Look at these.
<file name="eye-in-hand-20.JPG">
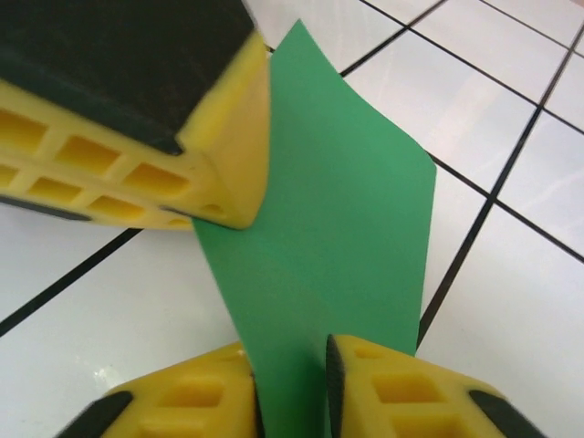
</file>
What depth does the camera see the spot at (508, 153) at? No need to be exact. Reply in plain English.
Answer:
Its depth is about 0.19 m.
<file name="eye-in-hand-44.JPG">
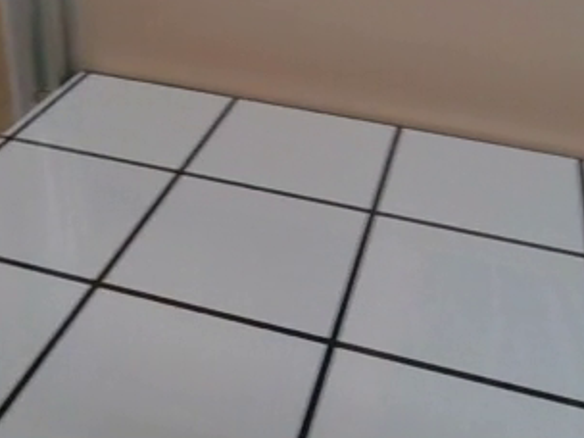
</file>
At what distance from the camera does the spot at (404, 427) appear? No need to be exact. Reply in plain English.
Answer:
Around 0.26 m.
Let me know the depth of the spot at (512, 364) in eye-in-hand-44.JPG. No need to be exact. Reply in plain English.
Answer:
Estimated at 0.30 m.
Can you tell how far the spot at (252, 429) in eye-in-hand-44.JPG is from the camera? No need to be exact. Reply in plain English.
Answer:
0.26 m from the camera.
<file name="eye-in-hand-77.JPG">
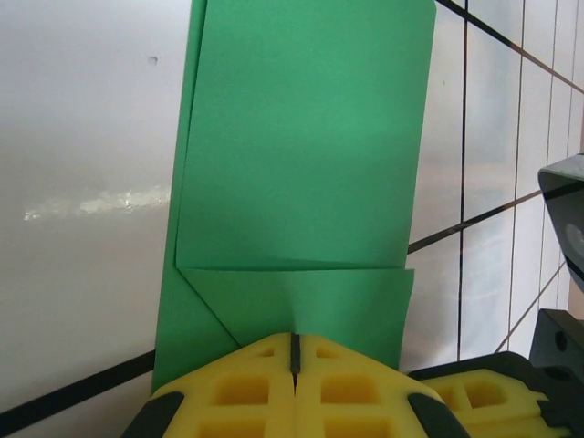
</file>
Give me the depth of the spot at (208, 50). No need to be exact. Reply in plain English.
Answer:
0.07 m.
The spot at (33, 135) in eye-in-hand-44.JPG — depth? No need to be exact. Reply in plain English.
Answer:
Estimated at 0.42 m.
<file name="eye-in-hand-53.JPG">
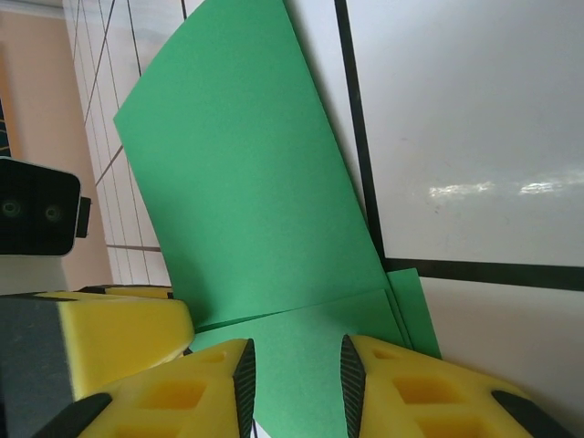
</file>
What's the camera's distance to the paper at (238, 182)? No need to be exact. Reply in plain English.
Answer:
Somewhere near 0.11 m.
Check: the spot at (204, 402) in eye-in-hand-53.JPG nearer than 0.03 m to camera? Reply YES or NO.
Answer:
NO
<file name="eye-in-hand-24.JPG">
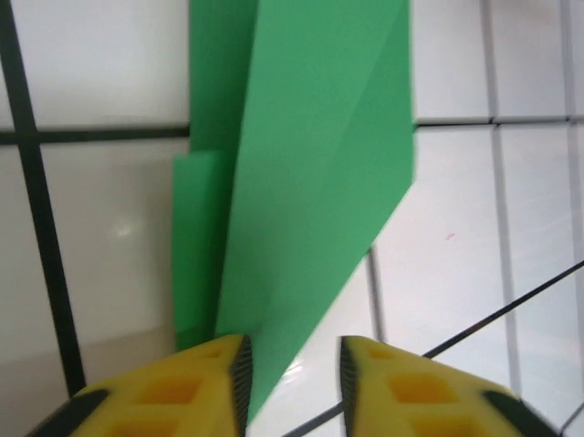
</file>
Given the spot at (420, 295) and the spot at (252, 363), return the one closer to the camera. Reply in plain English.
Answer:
It looks like the spot at (252, 363) is nearer.
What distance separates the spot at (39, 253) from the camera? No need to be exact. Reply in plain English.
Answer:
0.08 m from the camera.
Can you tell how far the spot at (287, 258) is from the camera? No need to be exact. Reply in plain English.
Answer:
The spot at (287, 258) sits about 0.11 m away.
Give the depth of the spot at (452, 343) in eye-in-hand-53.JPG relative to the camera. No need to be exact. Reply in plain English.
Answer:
I'd estimate 0.08 m.
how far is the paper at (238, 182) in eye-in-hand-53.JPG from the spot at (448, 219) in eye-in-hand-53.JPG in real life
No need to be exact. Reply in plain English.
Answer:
Straight line: 0.06 m.
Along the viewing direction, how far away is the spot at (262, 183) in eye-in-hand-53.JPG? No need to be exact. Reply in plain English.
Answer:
0.10 m or so.
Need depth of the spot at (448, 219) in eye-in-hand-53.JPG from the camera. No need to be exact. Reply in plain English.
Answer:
Close to 0.07 m.
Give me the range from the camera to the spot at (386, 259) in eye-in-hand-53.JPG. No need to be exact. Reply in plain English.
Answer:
I'd estimate 0.09 m.
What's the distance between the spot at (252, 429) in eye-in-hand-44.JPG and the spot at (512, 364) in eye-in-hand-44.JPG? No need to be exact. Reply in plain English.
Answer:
approx 0.11 m
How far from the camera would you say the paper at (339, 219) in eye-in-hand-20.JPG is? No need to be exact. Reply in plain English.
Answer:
It's about 0.13 m away.
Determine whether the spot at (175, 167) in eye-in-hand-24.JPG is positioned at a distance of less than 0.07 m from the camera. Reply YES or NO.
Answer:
NO
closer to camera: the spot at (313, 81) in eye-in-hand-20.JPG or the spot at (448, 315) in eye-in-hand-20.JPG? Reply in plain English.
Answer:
Looks like the spot at (448, 315) in eye-in-hand-20.JPG.
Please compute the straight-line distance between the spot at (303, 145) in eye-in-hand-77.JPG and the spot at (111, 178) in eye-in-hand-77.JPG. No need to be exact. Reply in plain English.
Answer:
Just about 0.05 m.
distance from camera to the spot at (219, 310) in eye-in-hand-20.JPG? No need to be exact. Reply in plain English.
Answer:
Somewhere near 0.12 m.
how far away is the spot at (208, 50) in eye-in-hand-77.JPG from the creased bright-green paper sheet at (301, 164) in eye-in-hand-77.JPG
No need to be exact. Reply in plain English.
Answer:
About 0.04 m.
